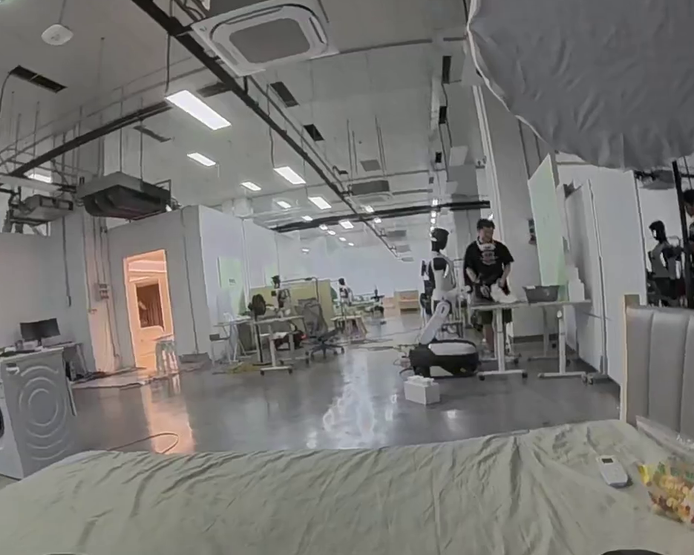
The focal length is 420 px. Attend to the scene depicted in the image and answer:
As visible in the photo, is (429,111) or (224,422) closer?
(224,422)

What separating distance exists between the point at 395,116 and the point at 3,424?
7882mm

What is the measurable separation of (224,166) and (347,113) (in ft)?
8.52

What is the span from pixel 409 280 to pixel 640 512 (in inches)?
274.29

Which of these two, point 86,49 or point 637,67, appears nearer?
point 637,67

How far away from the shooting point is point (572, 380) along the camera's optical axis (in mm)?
3350

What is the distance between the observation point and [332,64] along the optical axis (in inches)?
271.31

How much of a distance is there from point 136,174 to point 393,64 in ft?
16.49

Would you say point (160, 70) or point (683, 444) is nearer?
point (683, 444)

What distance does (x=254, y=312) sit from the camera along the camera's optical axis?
6837mm

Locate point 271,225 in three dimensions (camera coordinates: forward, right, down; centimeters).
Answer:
(813.3, -146.2, -104.2)

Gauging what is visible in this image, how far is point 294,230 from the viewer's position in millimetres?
7899

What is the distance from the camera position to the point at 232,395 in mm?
4452

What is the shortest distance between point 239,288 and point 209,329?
109.8 centimetres

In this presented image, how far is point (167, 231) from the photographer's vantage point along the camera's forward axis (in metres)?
7.44

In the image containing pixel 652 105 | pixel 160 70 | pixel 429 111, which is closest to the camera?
pixel 652 105

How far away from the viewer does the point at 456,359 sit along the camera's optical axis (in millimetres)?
3993

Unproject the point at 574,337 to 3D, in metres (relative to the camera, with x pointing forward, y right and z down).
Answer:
(4.150, 2.488, 0.580)

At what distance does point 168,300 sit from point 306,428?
5.33 m

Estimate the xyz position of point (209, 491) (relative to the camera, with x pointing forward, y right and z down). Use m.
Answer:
(0.922, -0.350, 0.525)

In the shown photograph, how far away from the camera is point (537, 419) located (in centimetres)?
246.9

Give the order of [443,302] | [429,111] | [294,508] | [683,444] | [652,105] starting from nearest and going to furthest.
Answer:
[683,444], [294,508], [652,105], [443,302], [429,111]

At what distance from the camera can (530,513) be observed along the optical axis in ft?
2.17
